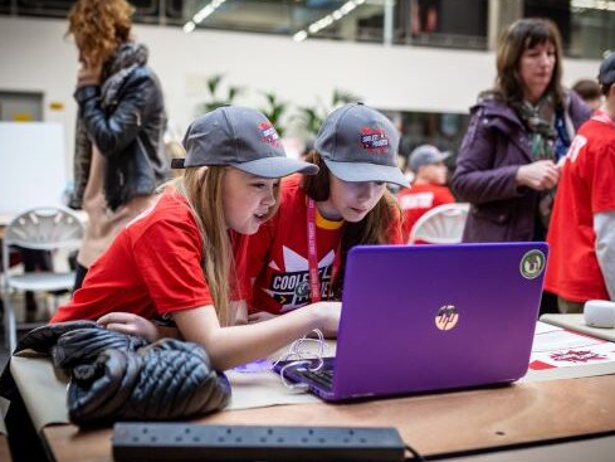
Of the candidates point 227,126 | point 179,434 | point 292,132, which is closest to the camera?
point 179,434

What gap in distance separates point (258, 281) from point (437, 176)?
144 inches

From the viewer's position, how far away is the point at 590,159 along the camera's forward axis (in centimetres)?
209

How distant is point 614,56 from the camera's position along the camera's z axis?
2.22 m

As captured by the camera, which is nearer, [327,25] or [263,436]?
[263,436]

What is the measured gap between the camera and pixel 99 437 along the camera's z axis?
1028 mm

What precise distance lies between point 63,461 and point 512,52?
205cm

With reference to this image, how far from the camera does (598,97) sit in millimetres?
3582

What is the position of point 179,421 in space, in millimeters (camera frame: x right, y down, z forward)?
(-184, 273, 1103)

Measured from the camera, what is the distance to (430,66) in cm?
959

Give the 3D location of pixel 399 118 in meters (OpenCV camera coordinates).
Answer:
(1.15, -1.40, 9.54)

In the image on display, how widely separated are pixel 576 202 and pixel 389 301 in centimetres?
118

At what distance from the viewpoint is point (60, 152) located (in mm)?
4972

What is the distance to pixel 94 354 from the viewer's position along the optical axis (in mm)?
1207

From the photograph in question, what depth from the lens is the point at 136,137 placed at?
2.90m

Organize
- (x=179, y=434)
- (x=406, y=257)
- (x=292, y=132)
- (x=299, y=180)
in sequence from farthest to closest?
(x=292, y=132) → (x=299, y=180) → (x=406, y=257) → (x=179, y=434)

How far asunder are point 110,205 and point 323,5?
685 cm

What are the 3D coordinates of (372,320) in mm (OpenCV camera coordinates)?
(100, 136, 1168)

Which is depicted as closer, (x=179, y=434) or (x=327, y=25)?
(x=179, y=434)

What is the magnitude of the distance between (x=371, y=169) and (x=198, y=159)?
0.37 meters

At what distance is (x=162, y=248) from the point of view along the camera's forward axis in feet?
4.53

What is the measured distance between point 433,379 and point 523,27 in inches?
64.3

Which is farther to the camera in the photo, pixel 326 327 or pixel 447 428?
pixel 326 327
